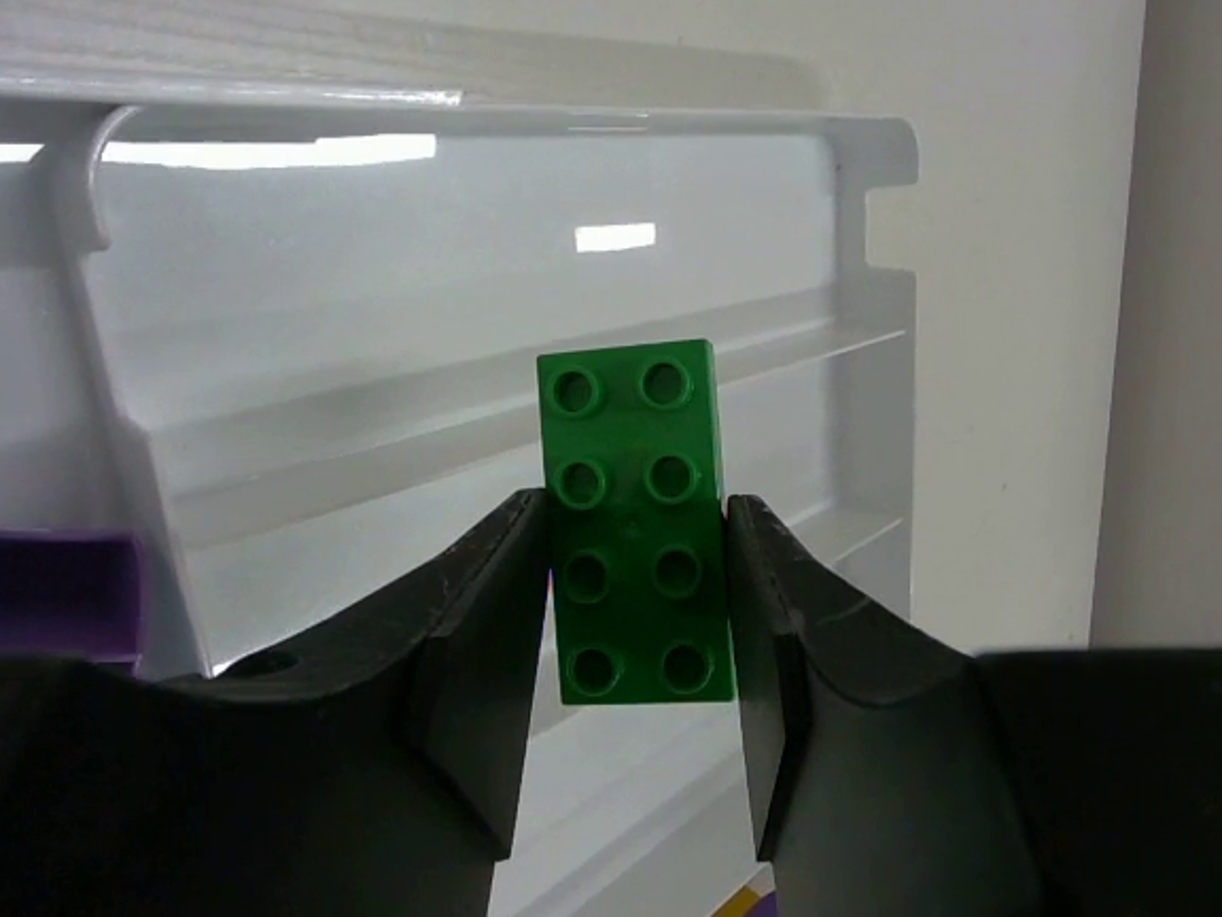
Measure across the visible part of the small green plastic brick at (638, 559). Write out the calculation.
Real size ≈ 6.2 cm
Opposite edges: (624, 346), (649, 704)
Apparent size = √((649 - 624)² + (704 - 346)²) = 359 px
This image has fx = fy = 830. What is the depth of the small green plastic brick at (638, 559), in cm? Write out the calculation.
Depth = focal length · real size / apparent size = 830 · 6.2 / 359 = 14.3 cm
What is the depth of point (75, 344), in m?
0.161
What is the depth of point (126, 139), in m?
0.160
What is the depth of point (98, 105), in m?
0.131
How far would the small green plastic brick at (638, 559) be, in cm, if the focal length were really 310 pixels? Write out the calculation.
Depth = focal length · real size / apparent size = 310 · 6.2 / 359 = 5.4 cm
